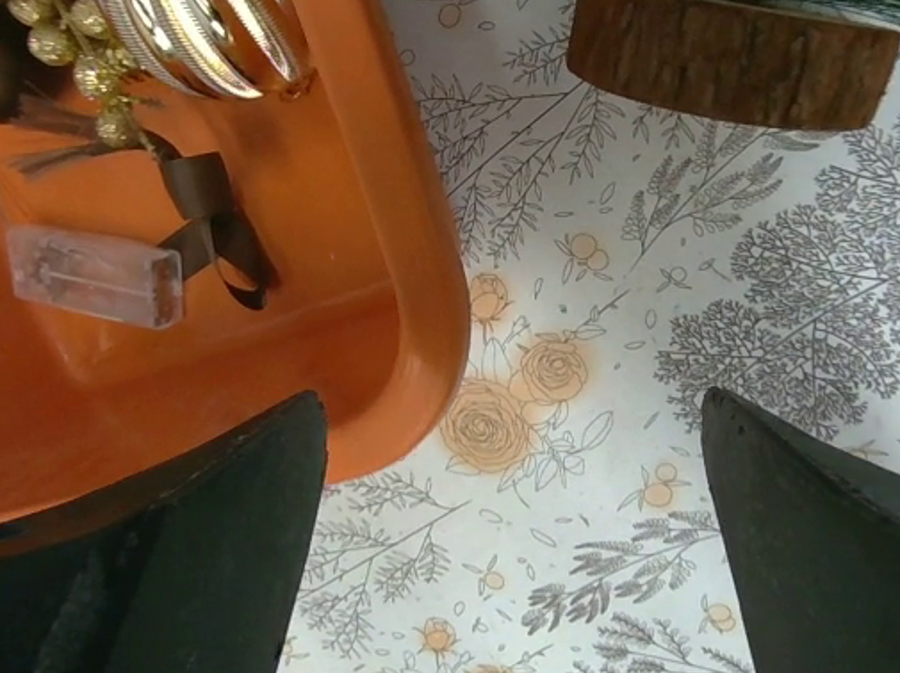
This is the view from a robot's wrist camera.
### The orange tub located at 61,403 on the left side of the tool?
yep

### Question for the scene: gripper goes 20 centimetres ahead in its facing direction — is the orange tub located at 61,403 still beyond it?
nope

